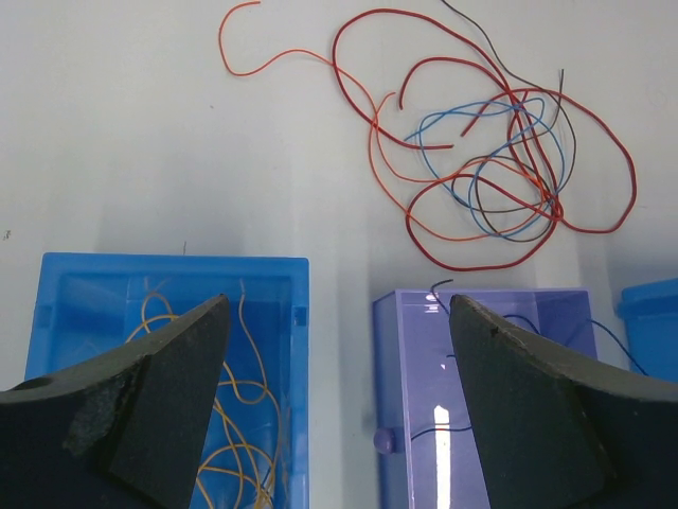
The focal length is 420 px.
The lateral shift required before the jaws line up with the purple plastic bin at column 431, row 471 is 0.077 meters to the right.
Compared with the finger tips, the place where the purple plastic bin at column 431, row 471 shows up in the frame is lower.
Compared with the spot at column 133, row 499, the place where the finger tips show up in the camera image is higher.
